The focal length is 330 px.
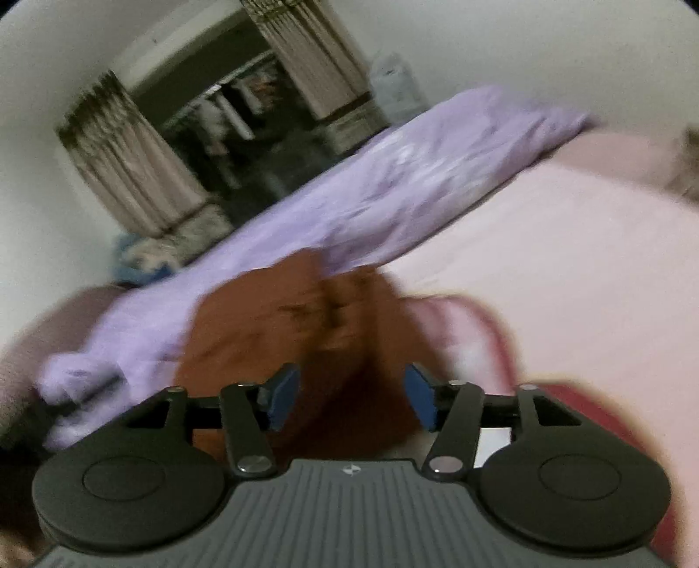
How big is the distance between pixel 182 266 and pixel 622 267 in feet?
8.396

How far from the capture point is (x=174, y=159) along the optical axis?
2127 mm

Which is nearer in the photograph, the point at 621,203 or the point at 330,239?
the point at 621,203

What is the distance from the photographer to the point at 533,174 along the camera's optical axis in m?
0.432

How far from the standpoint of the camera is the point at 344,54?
1963 millimetres

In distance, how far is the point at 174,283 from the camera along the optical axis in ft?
5.276

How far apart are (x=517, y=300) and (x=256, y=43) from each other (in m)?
3.164

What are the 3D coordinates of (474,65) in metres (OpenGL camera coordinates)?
(0.621, 1.155, -1.247)

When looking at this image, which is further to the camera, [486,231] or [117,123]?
[117,123]

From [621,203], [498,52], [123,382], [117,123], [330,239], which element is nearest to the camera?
[621,203]

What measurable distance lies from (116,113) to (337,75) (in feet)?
5.997

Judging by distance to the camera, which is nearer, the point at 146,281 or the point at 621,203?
the point at 621,203

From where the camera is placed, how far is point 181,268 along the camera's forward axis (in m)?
2.245

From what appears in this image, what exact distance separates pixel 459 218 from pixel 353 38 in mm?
2393

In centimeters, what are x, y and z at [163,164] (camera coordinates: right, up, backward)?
(-146.1, 101.6, -207.5)

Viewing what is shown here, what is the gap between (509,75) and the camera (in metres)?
1.089

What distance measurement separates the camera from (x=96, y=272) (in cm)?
207.2

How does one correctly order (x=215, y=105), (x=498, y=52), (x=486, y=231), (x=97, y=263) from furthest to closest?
(x=215, y=105) → (x=97, y=263) → (x=498, y=52) → (x=486, y=231)

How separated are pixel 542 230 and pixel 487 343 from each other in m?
0.171

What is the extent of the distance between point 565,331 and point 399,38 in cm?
215.9

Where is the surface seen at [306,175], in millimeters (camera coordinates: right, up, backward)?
(-456, 1218, -3148)

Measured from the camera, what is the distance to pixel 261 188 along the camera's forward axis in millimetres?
3101

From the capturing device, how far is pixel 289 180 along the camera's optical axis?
3.126 meters
